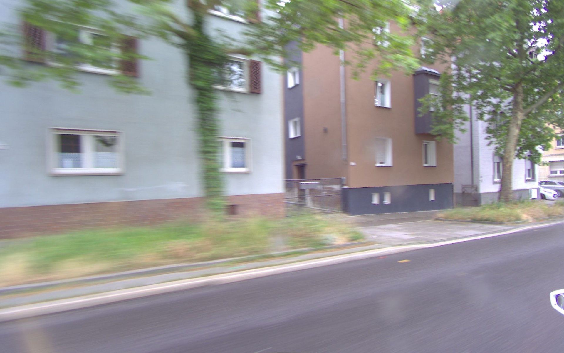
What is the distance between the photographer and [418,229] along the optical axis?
878 cm

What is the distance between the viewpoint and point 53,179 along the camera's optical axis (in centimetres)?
869

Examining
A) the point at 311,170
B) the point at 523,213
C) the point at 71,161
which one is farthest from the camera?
the point at 311,170

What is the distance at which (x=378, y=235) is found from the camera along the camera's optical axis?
25.1 feet

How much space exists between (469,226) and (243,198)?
8.06 metres

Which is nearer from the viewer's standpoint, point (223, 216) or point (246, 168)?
point (223, 216)

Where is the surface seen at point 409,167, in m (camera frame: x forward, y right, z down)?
(17.15, 7.43, -0.61)

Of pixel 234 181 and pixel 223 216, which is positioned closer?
pixel 223 216

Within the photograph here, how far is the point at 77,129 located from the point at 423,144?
18542mm

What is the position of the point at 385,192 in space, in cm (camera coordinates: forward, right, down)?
(1639, 574, 73)

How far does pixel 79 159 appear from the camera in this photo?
9238mm

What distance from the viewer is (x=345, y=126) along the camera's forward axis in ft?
48.1

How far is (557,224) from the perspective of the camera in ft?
32.8

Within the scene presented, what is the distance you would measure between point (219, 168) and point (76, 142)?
937cm

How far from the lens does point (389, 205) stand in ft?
53.1

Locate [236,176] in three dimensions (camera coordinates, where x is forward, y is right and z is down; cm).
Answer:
(1170, -192, -7)

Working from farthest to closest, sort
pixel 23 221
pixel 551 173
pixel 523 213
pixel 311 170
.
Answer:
pixel 551 173 > pixel 311 170 > pixel 523 213 > pixel 23 221

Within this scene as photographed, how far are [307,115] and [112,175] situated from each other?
1129 cm

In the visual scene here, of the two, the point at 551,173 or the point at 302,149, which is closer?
the point at 302,149

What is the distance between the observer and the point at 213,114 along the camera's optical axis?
6188 millimetres

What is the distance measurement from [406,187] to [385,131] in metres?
3.49

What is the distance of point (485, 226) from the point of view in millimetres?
9073

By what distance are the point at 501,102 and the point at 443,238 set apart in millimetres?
11780
